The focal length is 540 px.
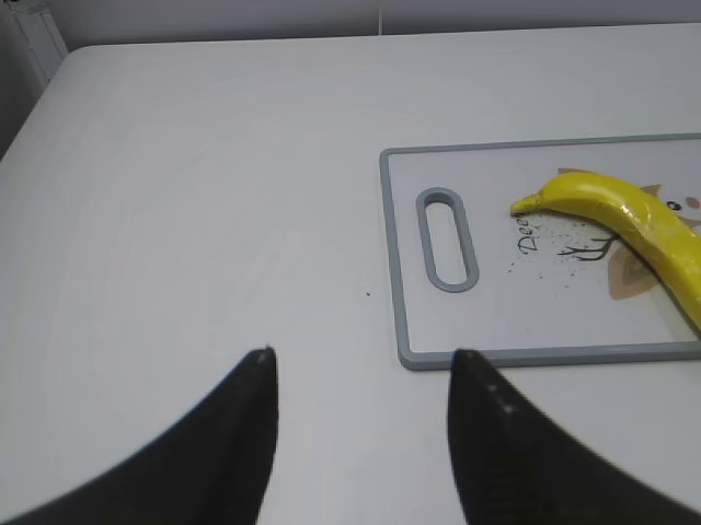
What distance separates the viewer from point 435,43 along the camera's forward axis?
0.633 m

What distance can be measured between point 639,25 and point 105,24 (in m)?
0.643

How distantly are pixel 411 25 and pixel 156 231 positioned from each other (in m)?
0.403

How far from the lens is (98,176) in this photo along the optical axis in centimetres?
51.5

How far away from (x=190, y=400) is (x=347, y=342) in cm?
29.5

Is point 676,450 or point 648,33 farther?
point 648,33

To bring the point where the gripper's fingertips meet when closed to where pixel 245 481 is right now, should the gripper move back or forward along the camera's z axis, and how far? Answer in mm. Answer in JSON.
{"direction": "back", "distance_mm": 19}

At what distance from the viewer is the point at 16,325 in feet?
1.345

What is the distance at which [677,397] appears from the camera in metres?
0.345

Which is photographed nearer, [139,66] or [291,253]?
[291,253]

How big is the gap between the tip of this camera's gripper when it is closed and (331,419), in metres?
0.243

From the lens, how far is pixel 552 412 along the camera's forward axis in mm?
90

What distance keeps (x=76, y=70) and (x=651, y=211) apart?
0.624 meters

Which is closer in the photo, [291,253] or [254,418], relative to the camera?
[254,418]

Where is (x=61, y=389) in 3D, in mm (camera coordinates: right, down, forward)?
(-201, 99, 373)

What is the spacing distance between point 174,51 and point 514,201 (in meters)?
0.451

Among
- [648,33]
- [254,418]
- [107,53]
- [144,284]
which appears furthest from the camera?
[107,53]

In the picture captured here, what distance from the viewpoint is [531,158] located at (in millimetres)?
490

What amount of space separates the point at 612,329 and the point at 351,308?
0.183m

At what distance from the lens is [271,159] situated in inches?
20.39

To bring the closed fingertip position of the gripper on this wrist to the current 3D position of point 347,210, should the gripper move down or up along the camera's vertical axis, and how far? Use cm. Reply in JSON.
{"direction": "up", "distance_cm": 6.4}

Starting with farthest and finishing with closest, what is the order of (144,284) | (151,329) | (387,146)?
(387,146), (144,284), (151,329)

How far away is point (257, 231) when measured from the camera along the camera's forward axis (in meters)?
0.458

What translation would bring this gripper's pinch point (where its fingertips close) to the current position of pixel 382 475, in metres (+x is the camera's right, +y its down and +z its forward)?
(0.015, 0.105, 0.205)

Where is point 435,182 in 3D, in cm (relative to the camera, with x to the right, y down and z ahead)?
(7.3, -5.8, 47.9)

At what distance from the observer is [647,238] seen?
39.5 cm

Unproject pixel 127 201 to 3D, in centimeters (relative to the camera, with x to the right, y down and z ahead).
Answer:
(-20.5, -4.1, 49.1)
